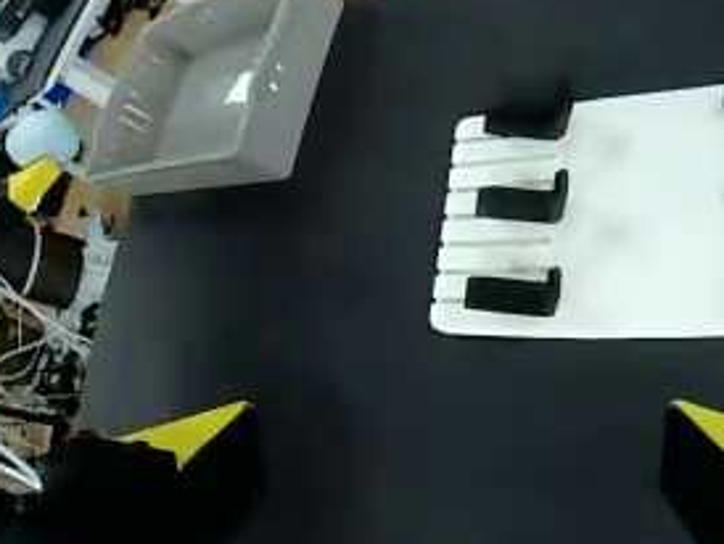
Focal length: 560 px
Pixel x=14, y=35 — depth, in m? A rough figure will do. Leave out the unit. Answer: 1.78
I want to know how far the board @ x=672, y=223 is from pixel x=598, y=109. Use m. A rough figure will do. Leave out the unit. Answer: 0.10
Is the board @ x=672, y=223 located more distant from the camera compared to pixel x=598, y=109? Answer: no
